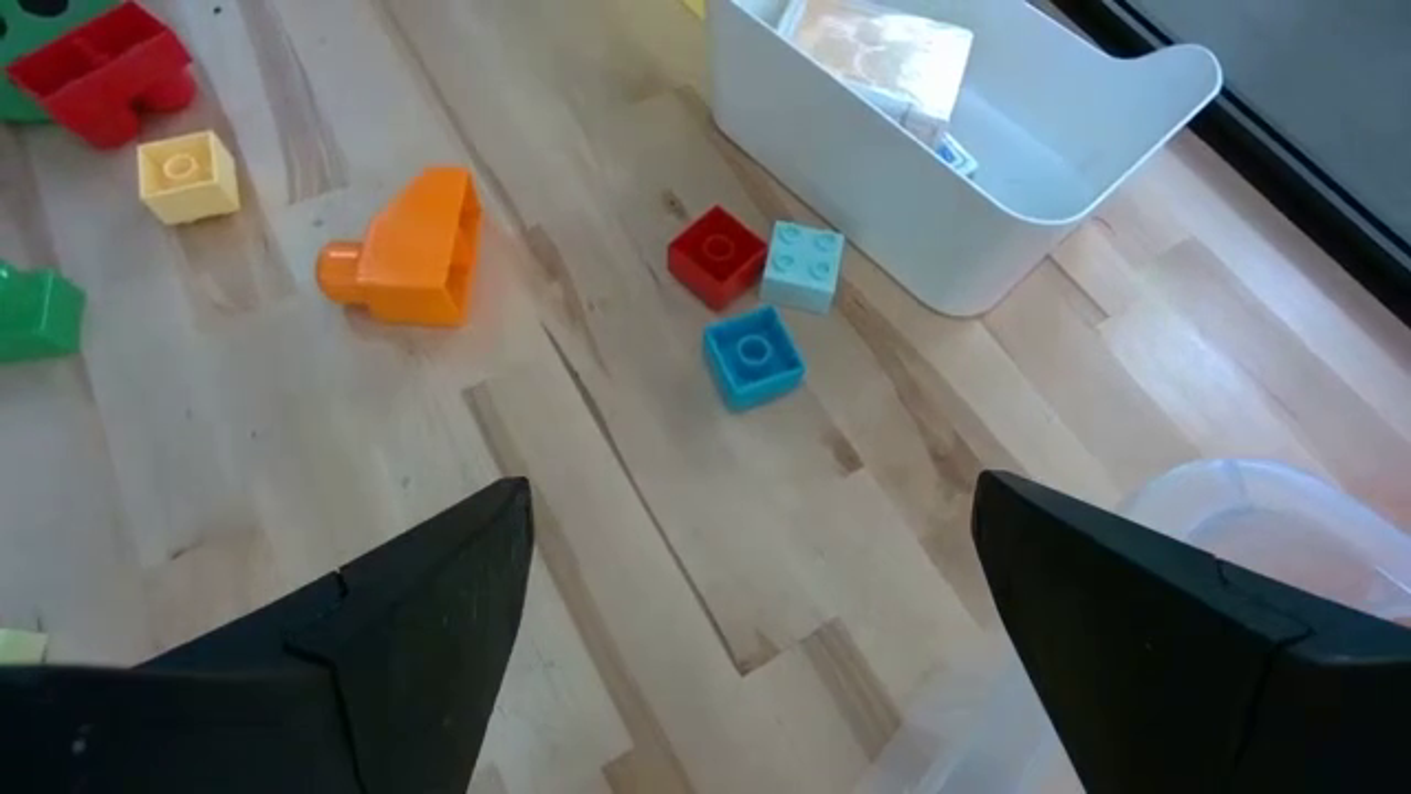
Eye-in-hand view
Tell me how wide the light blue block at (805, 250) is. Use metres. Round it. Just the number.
0.03
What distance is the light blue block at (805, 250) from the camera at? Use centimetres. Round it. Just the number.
32
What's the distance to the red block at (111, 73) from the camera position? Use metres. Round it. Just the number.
0.32
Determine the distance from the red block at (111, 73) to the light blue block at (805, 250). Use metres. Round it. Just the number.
0.32
